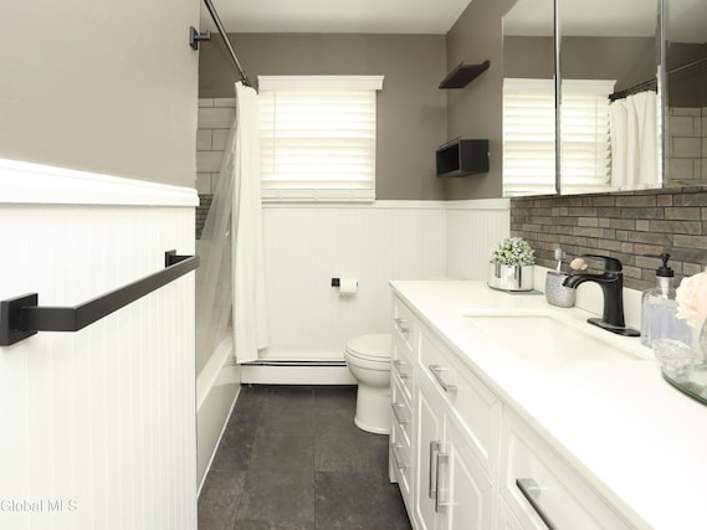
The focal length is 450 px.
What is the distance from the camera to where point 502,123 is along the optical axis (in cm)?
213

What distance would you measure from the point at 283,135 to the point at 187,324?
6.71ft

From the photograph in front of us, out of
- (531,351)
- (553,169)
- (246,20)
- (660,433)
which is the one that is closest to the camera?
(660,433)

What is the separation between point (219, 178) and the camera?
2.64 m

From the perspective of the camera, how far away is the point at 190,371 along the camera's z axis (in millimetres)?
1303

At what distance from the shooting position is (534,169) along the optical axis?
1.79m

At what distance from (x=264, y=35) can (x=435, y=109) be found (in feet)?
4.10

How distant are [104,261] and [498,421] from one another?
76 cm

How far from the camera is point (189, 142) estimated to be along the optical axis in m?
1.25

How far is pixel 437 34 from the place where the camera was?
10.00 feet

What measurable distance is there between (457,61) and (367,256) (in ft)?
4.48

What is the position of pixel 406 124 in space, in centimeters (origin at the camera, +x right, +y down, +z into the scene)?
(36, -96, 308)

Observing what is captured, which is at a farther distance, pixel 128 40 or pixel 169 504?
pixel 169 504

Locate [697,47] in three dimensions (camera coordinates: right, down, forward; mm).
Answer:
(765, -483, 1011)

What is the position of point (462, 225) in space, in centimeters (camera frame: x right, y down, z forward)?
(67, -24, 277)

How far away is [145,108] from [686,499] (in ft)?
3.49

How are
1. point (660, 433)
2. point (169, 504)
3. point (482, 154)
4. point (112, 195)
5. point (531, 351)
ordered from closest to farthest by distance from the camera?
point (660, 433) < point (112, 195) < point (169, 504) < point (531, 351) < point (482, 154)

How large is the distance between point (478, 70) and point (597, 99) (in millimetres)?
1197

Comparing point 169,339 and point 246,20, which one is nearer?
point 169,339

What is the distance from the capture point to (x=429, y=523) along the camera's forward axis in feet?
4.46

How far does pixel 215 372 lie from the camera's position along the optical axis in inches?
89.1

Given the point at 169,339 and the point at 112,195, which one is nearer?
the point at 112,195

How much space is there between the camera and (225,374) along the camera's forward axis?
2.48 metres
